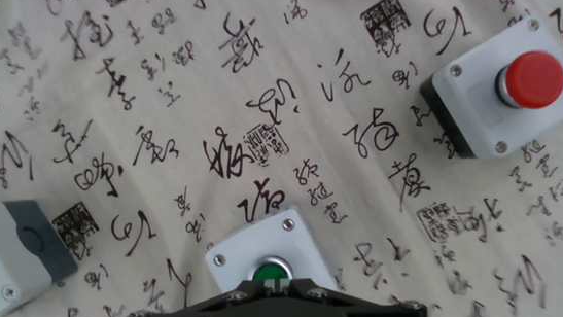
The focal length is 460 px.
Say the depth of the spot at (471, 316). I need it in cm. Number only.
37.1

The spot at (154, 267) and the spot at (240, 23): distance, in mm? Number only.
212

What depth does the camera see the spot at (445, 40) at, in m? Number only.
0.373

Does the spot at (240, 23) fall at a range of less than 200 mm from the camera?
No.

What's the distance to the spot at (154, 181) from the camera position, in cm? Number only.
38.3

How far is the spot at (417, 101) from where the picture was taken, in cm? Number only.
37.5

